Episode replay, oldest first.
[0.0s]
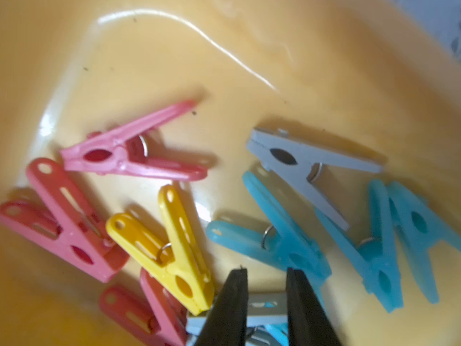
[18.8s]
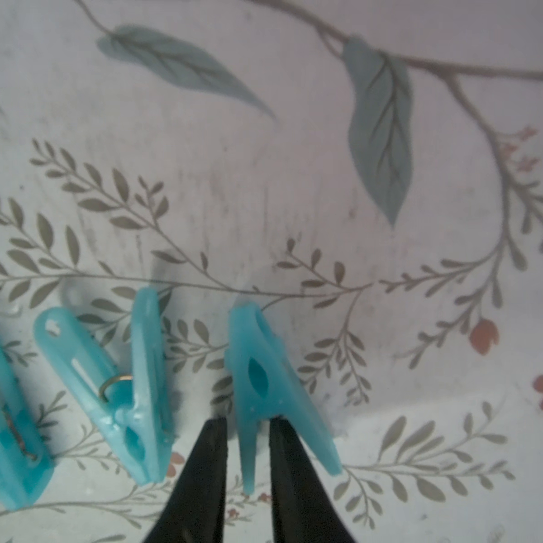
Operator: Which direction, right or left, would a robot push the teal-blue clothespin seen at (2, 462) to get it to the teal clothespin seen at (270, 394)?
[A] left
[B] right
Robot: [B] right
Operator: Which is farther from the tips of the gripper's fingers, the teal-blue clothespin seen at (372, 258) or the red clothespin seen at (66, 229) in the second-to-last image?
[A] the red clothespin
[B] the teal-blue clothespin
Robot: [A] the red clothespin
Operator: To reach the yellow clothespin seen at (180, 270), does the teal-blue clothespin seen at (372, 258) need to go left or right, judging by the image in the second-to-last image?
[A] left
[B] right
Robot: [A] left
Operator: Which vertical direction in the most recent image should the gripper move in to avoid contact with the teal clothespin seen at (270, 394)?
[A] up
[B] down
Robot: [B] down
